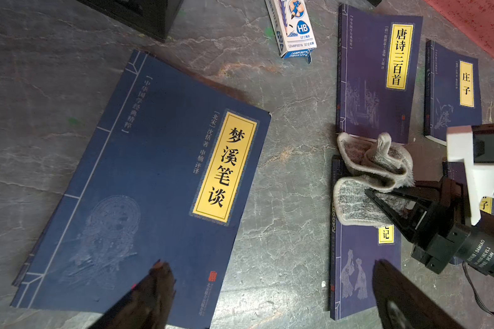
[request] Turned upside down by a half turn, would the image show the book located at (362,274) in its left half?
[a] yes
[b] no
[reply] a
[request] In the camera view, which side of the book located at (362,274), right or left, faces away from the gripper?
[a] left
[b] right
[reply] b
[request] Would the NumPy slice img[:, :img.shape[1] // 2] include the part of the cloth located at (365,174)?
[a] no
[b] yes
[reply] a
